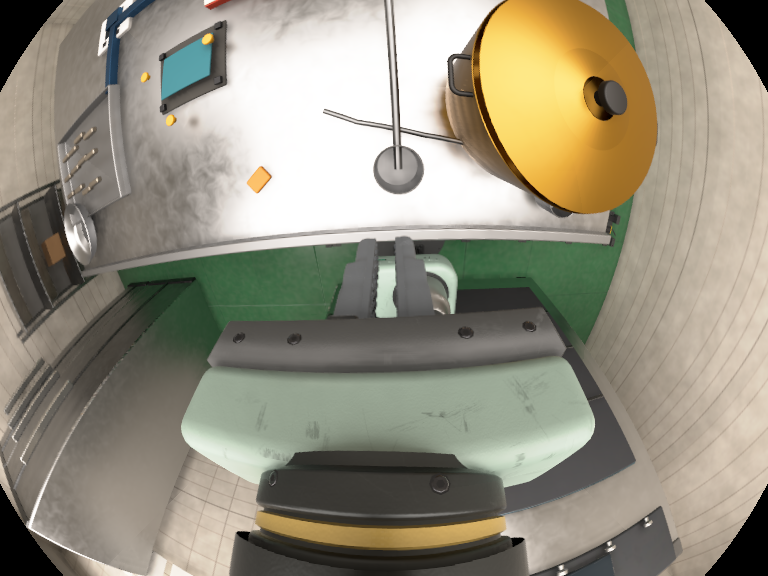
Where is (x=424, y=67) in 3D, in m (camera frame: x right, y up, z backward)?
(0.101, 0.550, -0.479)

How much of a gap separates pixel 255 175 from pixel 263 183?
0.114ft

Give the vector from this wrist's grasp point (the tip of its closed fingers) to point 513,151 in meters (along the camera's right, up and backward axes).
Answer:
(0.204, 0.193, -0.175)

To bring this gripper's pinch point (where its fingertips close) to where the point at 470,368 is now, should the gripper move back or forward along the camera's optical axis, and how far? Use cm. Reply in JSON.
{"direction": "back", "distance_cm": 10.1}

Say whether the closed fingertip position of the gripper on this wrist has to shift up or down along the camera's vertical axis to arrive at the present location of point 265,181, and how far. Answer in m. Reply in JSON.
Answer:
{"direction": "up", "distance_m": 0.271}

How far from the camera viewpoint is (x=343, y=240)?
2.269ft

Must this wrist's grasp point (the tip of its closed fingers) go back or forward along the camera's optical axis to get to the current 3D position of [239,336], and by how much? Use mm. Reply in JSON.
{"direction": "back", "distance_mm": 87}

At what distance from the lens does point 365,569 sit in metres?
0.021

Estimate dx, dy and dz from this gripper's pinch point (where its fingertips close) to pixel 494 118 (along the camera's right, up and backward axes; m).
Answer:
(0.167, 0.236, -0.151)

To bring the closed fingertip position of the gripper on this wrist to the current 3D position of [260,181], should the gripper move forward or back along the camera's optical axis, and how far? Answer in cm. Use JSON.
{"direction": "forward", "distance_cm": 46.2}

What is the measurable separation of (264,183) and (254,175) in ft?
0.130

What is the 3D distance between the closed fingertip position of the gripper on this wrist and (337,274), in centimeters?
162.9

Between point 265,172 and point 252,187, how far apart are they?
0.060 m

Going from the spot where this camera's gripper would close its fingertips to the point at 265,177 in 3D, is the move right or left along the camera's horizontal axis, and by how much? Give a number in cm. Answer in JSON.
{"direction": "left", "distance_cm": 32.7}

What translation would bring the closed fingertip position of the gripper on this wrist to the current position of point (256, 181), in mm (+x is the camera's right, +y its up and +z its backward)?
(-358, 274, -461)

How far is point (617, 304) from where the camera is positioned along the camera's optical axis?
5.346 ft

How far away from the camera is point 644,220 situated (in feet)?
4.036

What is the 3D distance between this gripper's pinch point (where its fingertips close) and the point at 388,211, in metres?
0.556

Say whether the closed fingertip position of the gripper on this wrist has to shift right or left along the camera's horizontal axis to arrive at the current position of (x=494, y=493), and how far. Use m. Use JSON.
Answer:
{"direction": "right", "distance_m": 0.020}

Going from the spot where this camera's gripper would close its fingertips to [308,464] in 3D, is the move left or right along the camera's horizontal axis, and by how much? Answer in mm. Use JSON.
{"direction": "left", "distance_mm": 16}
